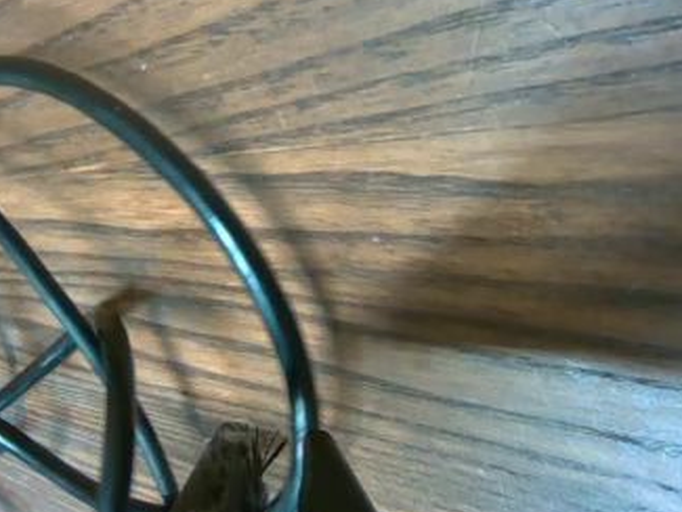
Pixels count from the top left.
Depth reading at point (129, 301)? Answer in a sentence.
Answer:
The picture puts point (129, 301) at a depth of 0.141 metres.
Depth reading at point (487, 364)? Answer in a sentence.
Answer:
The picture puts point (487, 364) at a depth of 0.098 metres.
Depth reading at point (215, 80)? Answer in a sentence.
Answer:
The picture puts point (215, 80) at a depth of 0.098 metres.
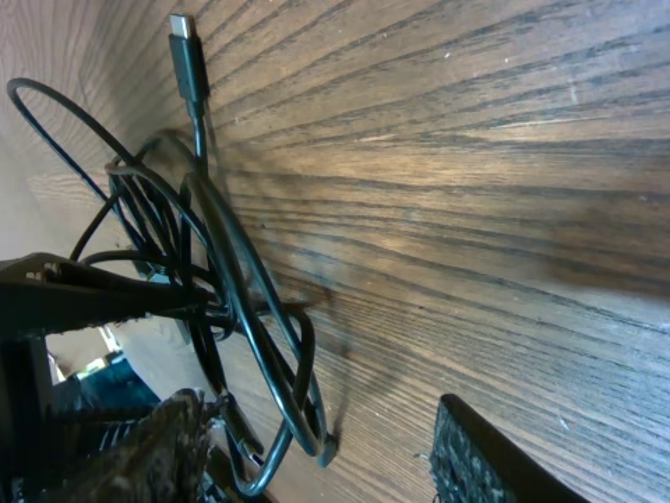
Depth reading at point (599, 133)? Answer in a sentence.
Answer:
The picture puts point (599, 133) at a depth of 0.079 metres.
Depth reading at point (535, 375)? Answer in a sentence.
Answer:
The picture puts point (535, 375) at a depth of 0.116 metres.
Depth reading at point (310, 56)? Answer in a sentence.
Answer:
The picture puts point (310, 56) at a depth of 0.123 metres.
